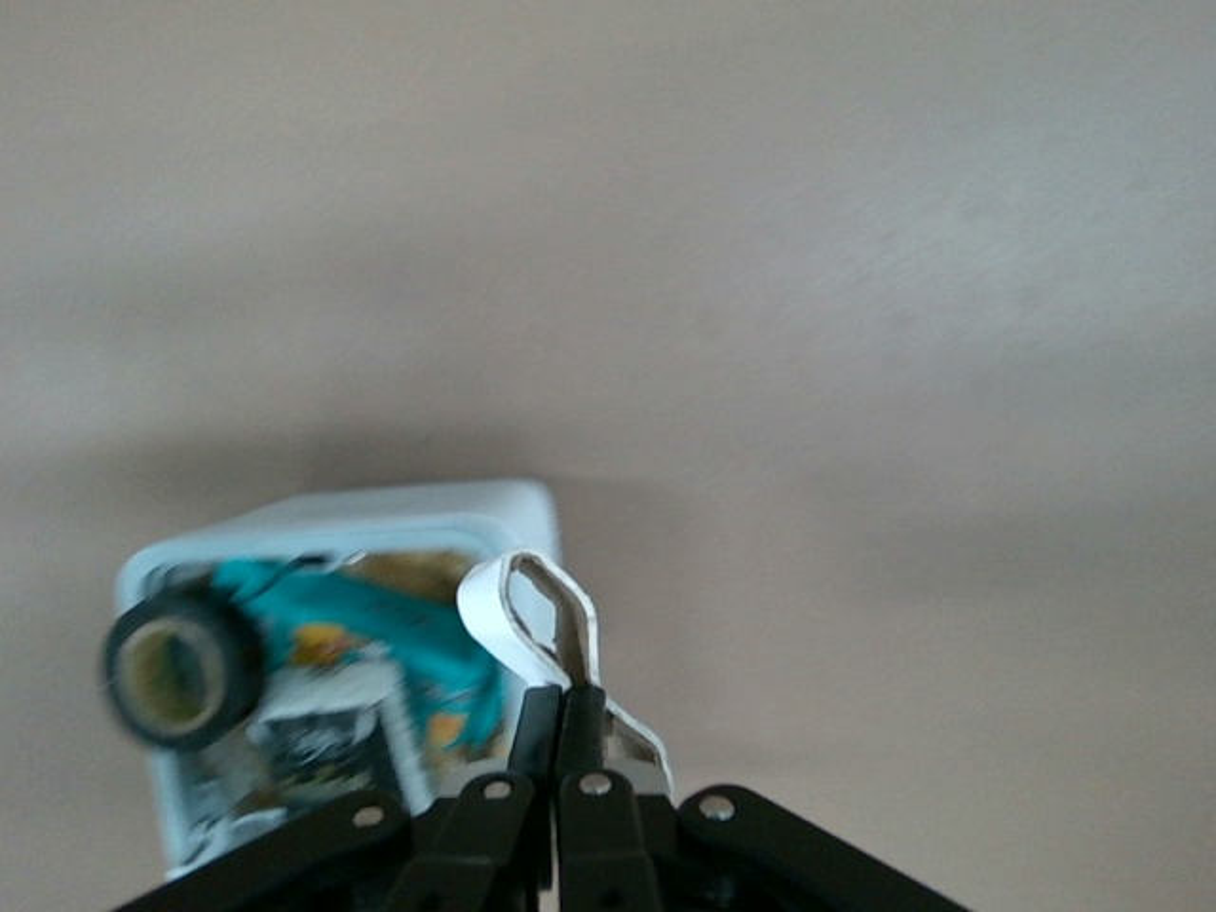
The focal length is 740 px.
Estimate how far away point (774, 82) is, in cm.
33.2
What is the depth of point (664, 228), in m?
0.345
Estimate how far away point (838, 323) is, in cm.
34.6
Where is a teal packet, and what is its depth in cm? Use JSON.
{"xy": [318, 618], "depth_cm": 27.1}
